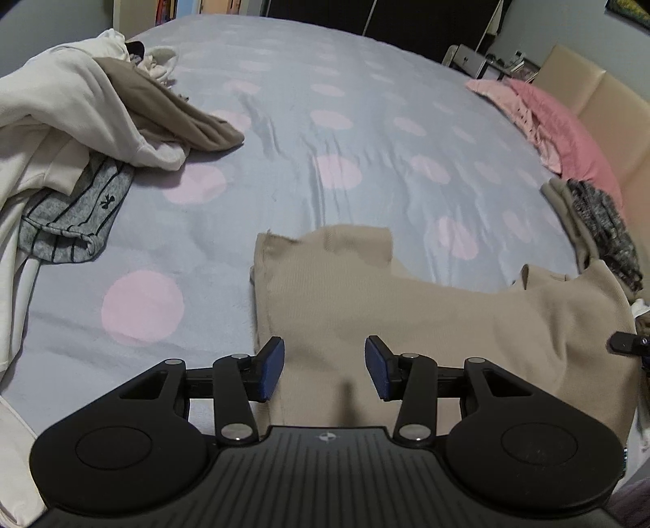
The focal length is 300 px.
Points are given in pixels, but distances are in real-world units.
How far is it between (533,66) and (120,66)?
7.051 ft

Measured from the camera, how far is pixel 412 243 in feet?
1.049

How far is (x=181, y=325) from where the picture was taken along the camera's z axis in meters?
0.205

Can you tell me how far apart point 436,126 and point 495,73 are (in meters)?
1.330

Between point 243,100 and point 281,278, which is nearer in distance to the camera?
point 281,278

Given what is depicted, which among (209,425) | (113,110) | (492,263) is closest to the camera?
(209,425)

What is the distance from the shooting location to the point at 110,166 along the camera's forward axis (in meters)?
0.237

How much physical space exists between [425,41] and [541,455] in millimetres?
2567

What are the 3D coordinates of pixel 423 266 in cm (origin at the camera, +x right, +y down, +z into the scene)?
(10.0, -0.5, 30.2)

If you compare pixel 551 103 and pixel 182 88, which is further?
pixel 551 103

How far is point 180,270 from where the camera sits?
0.752ft

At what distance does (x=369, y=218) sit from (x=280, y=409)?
222mm

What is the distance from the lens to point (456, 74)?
1.134 metres

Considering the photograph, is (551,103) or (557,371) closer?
(557,371)

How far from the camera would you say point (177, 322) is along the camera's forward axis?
20.5 cm

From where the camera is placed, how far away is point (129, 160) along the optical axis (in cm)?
24.2

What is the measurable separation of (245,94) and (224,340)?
1.360 ft

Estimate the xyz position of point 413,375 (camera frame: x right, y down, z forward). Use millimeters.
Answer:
(27, 32, 87)

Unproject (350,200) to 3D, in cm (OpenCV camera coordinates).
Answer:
(2.7, -7.9, 33.2)

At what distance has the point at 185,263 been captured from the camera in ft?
0.767

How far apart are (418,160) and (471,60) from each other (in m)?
1.678

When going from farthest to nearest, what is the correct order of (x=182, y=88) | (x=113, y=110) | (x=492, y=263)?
(x=182, y=88)
(x=492, y=263)
(x=113, y=110)

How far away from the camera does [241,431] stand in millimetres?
60
